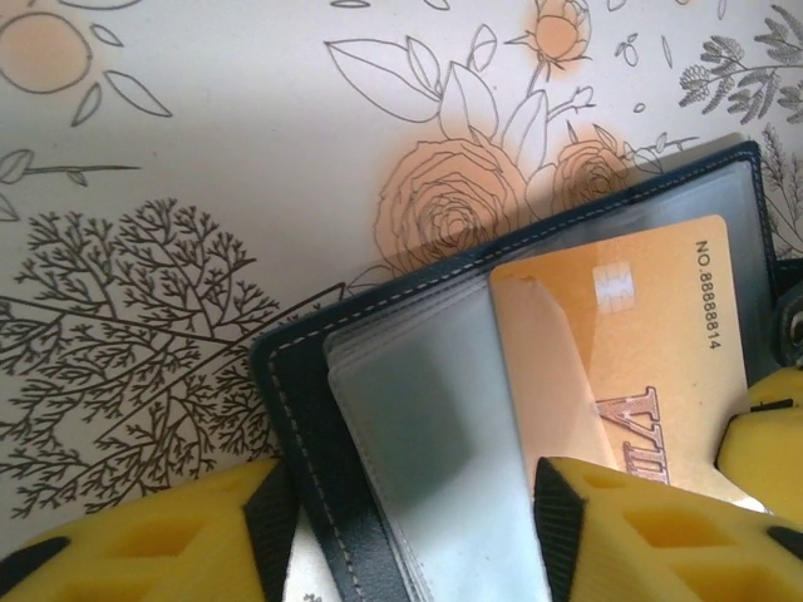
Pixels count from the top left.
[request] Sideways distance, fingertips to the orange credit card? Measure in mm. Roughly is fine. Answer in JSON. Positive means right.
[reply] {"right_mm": 45}
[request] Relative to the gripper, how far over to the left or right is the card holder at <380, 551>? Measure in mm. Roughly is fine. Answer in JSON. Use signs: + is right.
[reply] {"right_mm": -7}
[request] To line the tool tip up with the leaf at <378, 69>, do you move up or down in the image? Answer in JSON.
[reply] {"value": "up"}
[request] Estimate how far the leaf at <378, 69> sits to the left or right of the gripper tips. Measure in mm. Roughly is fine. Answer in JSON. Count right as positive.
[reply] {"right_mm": -7}
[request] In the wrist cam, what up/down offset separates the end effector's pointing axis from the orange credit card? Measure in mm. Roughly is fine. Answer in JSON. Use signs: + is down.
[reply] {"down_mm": -22}
